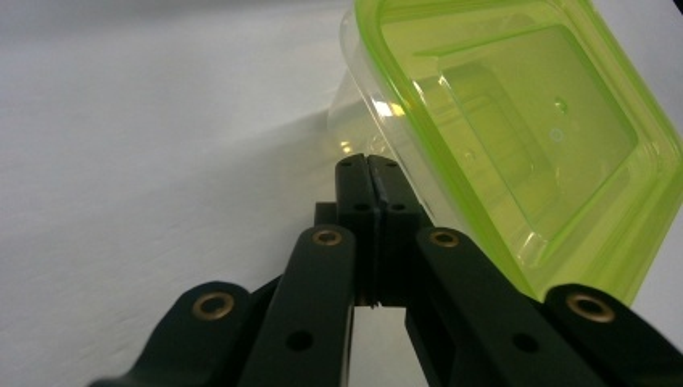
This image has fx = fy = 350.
Find a lime-green lid. Give the pixel, then the depth in centimeters.

(517, 131), 18.3cm

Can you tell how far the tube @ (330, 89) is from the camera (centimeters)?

I can't tell, because I don't see any tube.

The spot at pixel (60, 44): less than 20cm from camera?

Yes.

From where this photo was taken, how far away is the spot at pixel (274, 163) (centimeters)?

About 12.1cm.

